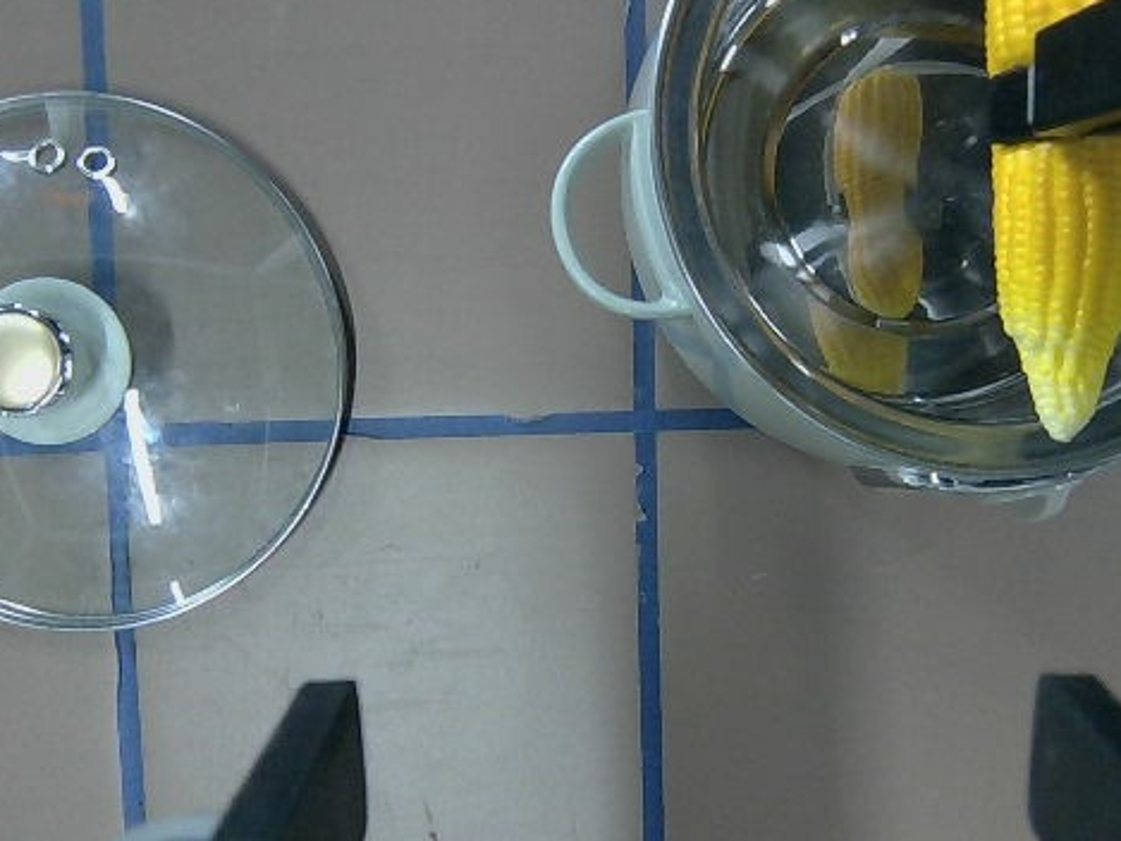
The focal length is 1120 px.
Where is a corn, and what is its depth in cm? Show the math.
Position in the image: (878, 118)
Endpoints: (877, 70), (877, 314)
Size in pixels = 314 - 70 = 244 px
Actual size ~ 9.3 cm
Depth = focal length * actual size / size in pixels = 1120 * 9.3 / 244 = 42.7 cm
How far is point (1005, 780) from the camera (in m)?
0.520
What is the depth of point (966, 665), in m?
0.516
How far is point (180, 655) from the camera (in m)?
0.503
